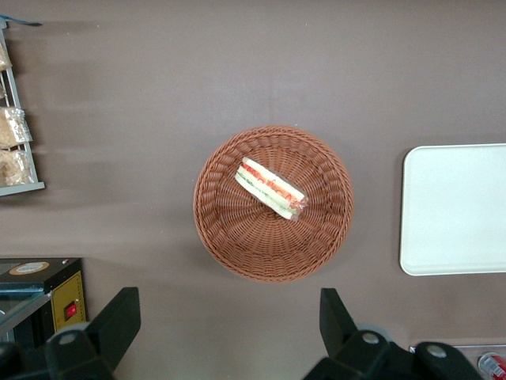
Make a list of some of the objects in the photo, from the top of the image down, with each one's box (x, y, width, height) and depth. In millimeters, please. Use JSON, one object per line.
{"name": "packaged bread", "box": [0, 107, 32, 42], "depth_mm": 559}
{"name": "brown wicker basket", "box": [194, 126, 159, 157], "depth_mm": 613}
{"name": "white tray", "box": [400, 144, 106, 132], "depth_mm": 622}
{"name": "packaged bread", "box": [0, 150, 35, 37], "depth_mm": 572}
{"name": "wrapped sandwich", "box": [235, 158, 72, 62], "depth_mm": 515}
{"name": "black yellow machine", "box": [0, 258, 87, 91], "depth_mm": 509}

